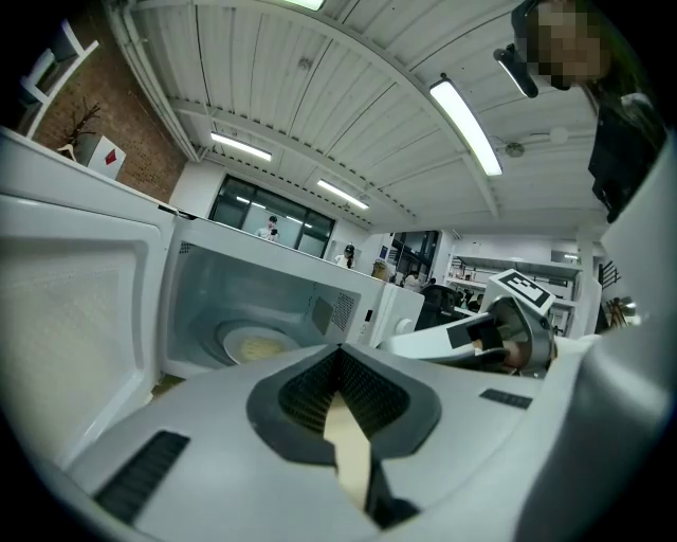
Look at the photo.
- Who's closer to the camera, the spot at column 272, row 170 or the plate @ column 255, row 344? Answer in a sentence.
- The closer one is the plate @ column 255, row 344.
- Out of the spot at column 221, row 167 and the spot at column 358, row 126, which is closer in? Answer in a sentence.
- I'd say the spot at column 358, row 126.
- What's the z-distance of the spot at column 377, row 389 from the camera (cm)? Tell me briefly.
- Depth: 7 cm.
